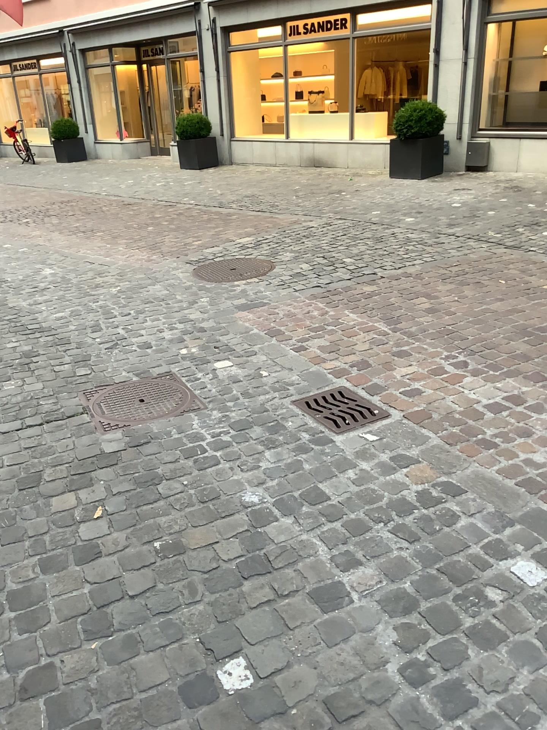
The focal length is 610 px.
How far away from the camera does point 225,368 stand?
3336 mm

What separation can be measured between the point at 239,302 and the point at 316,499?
96.9 inches

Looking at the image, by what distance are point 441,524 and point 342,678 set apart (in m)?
0.68

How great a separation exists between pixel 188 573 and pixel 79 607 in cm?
32

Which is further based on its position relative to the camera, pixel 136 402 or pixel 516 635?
pixel 136 402

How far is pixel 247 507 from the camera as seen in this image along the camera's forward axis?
2.14 metres

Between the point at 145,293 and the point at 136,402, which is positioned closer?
the point at 136,402

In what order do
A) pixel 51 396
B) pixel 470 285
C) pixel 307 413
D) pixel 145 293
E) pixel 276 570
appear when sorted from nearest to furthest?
pixel 276 570 < pixel 307 413 < pixel 51 396 < pixel 470 285 < pixel 145 293

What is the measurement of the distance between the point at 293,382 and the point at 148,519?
48.7 inches

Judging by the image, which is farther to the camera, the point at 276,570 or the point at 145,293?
the point at 145,293

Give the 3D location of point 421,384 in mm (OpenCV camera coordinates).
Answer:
(736, 138, 2982)

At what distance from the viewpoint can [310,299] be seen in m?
4.39

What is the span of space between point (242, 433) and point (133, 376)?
898mm

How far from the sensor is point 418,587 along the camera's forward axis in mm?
1739

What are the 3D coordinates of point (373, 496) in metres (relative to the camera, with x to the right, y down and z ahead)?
(0.36, 0.50, 2.17)

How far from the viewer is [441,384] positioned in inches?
117

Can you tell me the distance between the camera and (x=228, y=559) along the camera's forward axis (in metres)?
1.90

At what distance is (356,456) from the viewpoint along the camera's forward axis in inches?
95.5

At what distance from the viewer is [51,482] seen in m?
2.33

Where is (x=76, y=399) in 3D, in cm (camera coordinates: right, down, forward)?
(-97, 21, 300)

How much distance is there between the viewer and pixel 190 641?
1598 millimetres

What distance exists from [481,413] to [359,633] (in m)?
1.35

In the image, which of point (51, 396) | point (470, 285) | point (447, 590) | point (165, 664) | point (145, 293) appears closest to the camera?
point (165, 664)
